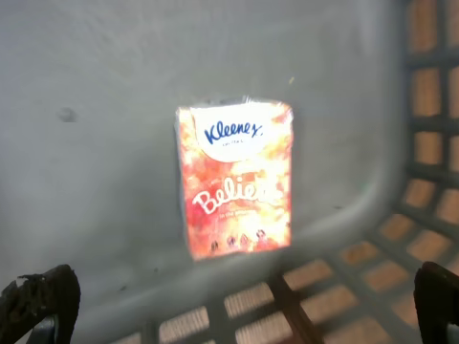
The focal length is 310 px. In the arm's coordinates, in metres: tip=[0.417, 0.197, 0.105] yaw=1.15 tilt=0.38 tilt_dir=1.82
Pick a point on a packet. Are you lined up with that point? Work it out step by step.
Packet: at (232, 135)
Going straight down, the gripper lands at: (211, 208)
Offset right in the picture ≈ 0.010 m
Offset up in the picture ≈ 0.039 m
Picture right, in the arm's axes = (cos(yaw), sin(yaw)) = (cos(1.15), sin(1.15)) = (0.408, 0.913)
Picture up, in the arm's axes = (-sin(yaw), cos(yaw)) = (-0.913, 0.408)
Move = offset right × picture right + offset up × picture up = 0.010 × (0.408, 0.913) + 0.039 × (-0.913, 0.408) = (-0.032, 0.025) m
New position = tip + move = (0.417, 0.197) + (-0.032, 0.025) = (0.385, 0.222) m
Length of the move = √((-0.032)² + 0.025²) = 0.041 m
Lined up (within 0.02 m)? 0.041 ≥ 0.02, so no
